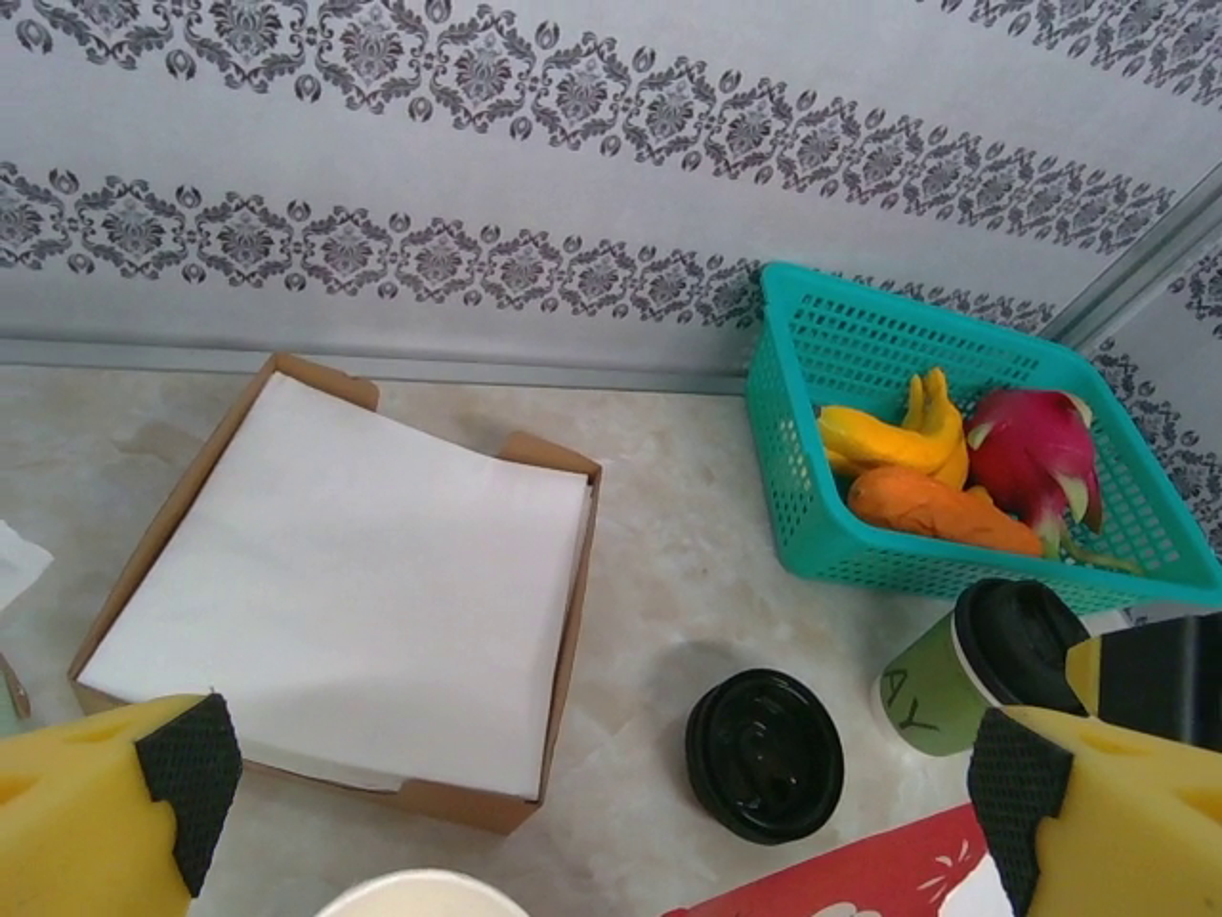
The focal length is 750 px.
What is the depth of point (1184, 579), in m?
0.556
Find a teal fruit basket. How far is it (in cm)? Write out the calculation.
Position in the image: (842, 342)
Edges: (749, 414), (1163, 475)
Apparent size = sqrt((1163 - 749)^2 + (475 - 414)^2) = 418 px
Real size: about 34.1 cm
Distance = focal length * real size / apparent size = 750 * 34.1 / 418 = 61.2 cm
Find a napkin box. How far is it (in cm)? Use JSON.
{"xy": [499, 812], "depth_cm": 35.0}
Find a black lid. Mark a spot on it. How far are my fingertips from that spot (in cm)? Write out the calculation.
Where the fingertips would meet: pixel (604, 739), depth: about 9.4 cm
Black lid: pixel (766, 759), depth: about 42.4 cm
Forward = object depth - fingertip depth = 42.4 - 9.4 = 33.0 cm
Right of the fingertips: about 9.4 cm
Down from the fingertips: about 13.2 cm
Total distance = sqrt(forward^2 + right^2 + down^2) = sqrt(33.0^2 + 9.4^2 + 13.2^2) = 36.8 cm
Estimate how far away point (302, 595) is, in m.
0.368
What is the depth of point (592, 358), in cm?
62.7
